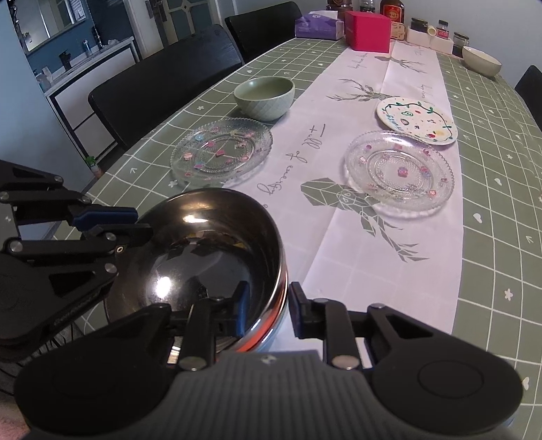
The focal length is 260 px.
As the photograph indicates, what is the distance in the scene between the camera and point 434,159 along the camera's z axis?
31.1 cm

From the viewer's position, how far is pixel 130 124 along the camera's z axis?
421 mm

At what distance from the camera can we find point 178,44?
1.640 feet

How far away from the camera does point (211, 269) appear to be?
18.8 centimetres

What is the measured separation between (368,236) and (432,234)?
0.077 metres

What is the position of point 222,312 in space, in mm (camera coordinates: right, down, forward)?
(-18, 35, 93)

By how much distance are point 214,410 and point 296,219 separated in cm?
25.0

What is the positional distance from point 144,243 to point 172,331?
0.105 metres

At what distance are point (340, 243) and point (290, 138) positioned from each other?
0.632ft

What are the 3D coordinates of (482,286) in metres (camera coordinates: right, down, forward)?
(0.225, 0.069, 0.203)

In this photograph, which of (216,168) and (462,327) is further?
(216,168)

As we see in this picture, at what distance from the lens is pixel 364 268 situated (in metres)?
0.240

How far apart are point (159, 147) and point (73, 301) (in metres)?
0.381

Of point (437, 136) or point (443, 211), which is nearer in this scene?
point (443, 211)

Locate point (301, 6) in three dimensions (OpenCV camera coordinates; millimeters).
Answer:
(135, -956, 873)

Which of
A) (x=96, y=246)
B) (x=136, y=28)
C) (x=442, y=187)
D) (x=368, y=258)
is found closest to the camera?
(x=96, y=246)

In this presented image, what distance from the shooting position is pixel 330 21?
2.163ft

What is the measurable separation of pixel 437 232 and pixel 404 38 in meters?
0.921

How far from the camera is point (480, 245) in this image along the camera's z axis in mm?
231

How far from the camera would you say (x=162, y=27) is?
1.466m

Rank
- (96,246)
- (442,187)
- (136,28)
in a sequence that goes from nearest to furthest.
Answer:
(96,246)
(442,187)
(136,28)

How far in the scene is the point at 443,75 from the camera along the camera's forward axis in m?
0.518
